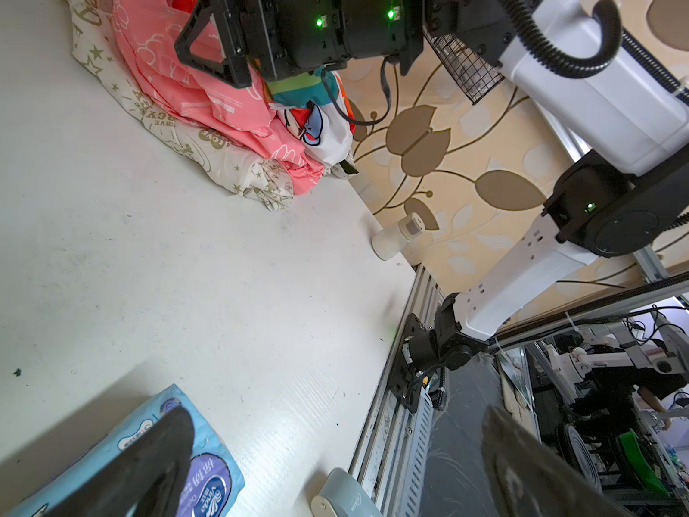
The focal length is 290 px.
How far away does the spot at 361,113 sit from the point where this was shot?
About 727 millimetres.
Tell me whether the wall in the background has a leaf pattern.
Yes, it does.
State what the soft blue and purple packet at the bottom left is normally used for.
Holding wipes or tissues
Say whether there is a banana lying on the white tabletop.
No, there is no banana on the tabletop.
